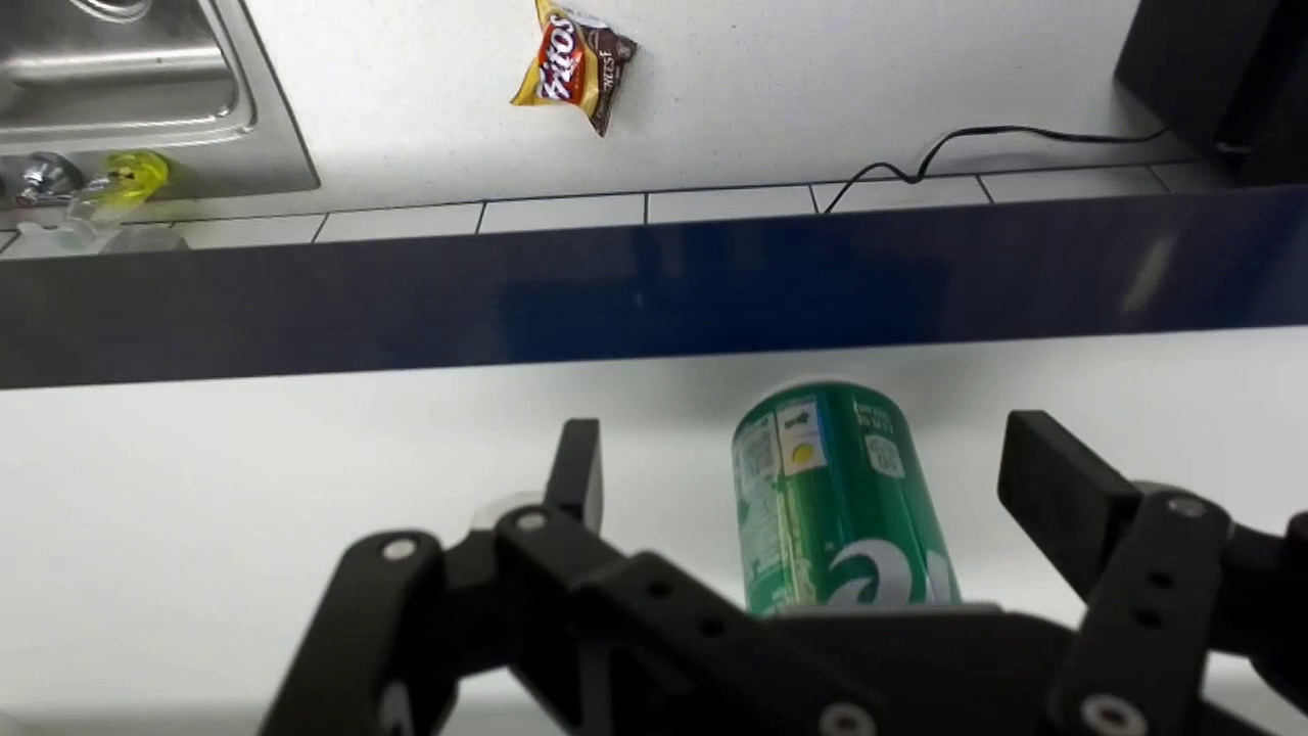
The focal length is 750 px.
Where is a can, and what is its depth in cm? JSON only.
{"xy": [833, 491], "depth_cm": 19.7}
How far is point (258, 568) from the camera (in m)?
0.303
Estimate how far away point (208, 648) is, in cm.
35.2
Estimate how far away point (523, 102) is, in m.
0.788
